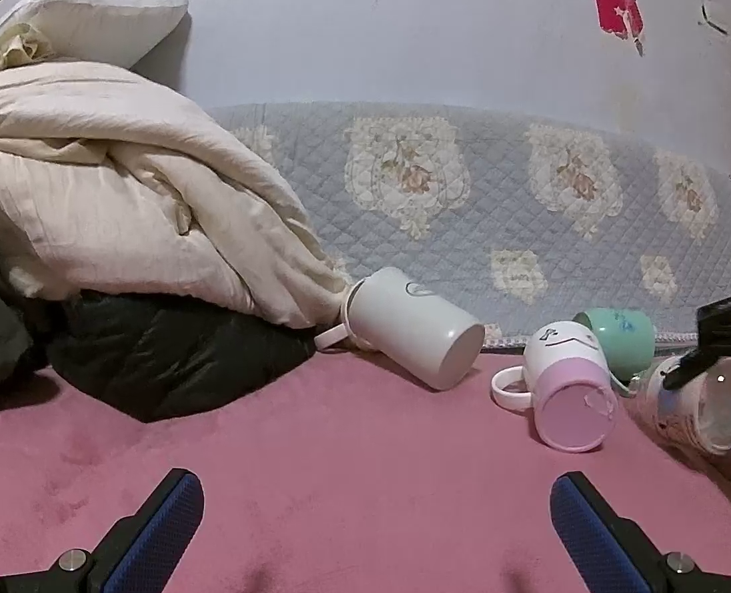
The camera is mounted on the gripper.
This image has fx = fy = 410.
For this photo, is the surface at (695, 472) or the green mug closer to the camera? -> the surface at (695, 472)
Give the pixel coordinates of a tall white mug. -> (417, 329)
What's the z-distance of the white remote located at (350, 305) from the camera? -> not in view
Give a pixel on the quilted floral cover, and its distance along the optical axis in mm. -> (510, 196), 608 mm
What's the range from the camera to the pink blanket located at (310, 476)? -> 221 mm
